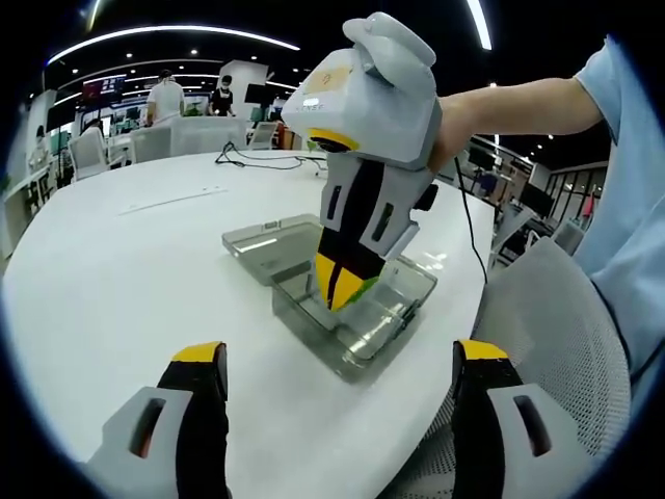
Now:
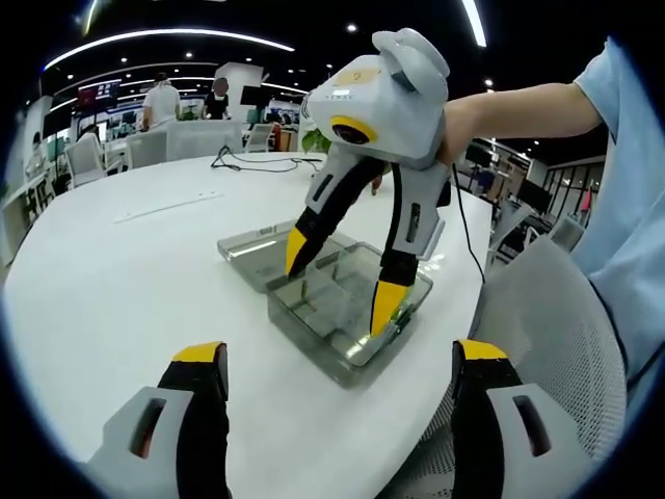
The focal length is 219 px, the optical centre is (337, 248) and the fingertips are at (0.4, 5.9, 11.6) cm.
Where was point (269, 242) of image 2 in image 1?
[275, 238]
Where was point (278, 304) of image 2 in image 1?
[284, 296]
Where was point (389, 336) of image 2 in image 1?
[393, 331]
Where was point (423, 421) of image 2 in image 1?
[426, 419]
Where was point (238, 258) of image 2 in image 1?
[244, 253]
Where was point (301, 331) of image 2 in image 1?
[307, 324]
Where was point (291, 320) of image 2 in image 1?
[297, 313]
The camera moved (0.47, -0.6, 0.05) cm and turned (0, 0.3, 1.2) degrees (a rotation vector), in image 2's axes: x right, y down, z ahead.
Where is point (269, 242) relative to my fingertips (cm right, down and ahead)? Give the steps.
Match in image 1: (275, 238)
Lens distortion: small
Corrected for the turn = (275, 238) rotated by (0, -0.3, -1.2) degrees = (274, 239)
Shift in x = 274 - 269 = 5 px, too small to triangulate
Estimated depth ≈ 29.4 cm
Right of the camera ≈ -9.5 cm
Down from the camera ≈ -0.7 cm
From the fingertips = (right, down, depth) - fingertips = (-9.5, -0.7, 29.4) - (0.4, 5.9, 11.6) = (-9.9, -6.6, 17.8) cm
Between the fingers? no
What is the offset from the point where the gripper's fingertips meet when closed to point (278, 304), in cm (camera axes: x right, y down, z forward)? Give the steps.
Match in image 1: (284, 296)
Lens distortion: small
Corrected for the turn = (284, 296) rotated by (0, -0.3, -1.2) degrees = (284, 297)
Shift in y = 297 - 304 = -7 px, too small to triangulate
Estimated depth ≈ 18.0 cm
Right of the camera ≈ -5.1 cm
Down from the camera ≈ 4.8 cm
From the fingertips = (right, down, depth) - fingertips = (-5.1, 4.8, 18.0) - (0.4, 5.9, 11.6) = (-5.5, -1.1, 6.4) cm
Between the fingers? no
